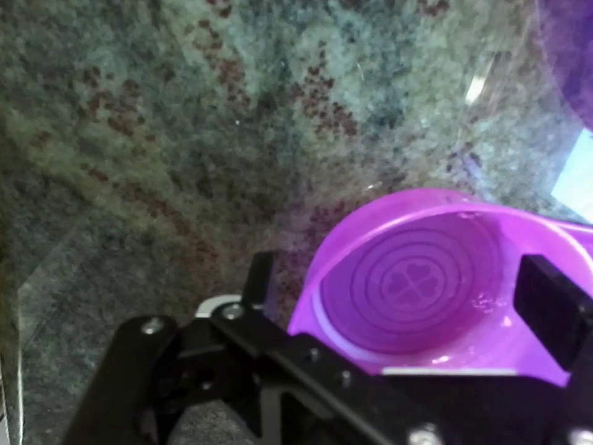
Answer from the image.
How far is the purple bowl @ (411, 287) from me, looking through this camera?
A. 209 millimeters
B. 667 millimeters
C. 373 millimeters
A

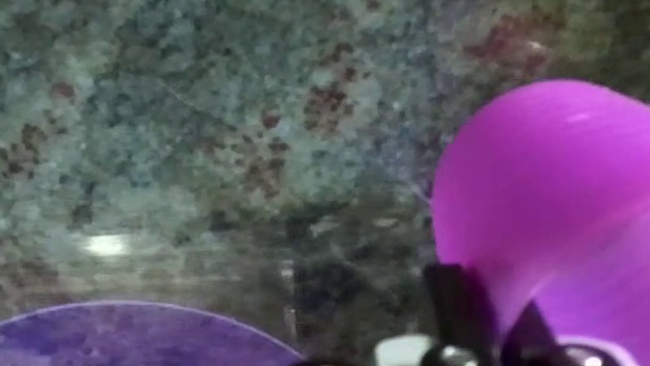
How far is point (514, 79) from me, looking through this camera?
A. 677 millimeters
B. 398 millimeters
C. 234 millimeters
C

